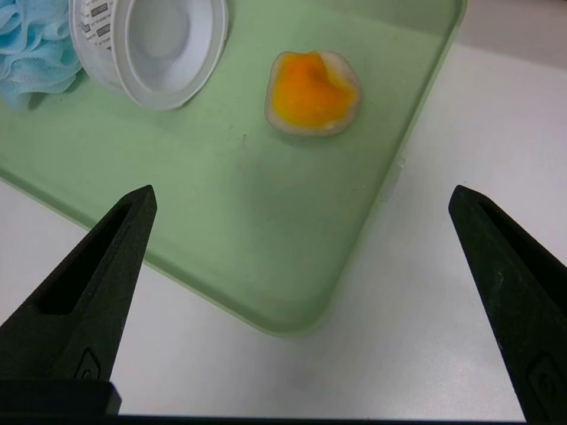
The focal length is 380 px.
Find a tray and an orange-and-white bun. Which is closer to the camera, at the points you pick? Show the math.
Tray: at (266, 192), depth ≈ 27.2 cm
Orange-and-white bun: at (313, 98), depth ≈ 23.2 cm
Comparison: 23.2 < 27.2
Closer: orange-and-white bun
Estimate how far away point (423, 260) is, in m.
0.237
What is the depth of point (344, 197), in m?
0.256
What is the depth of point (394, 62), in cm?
26.1
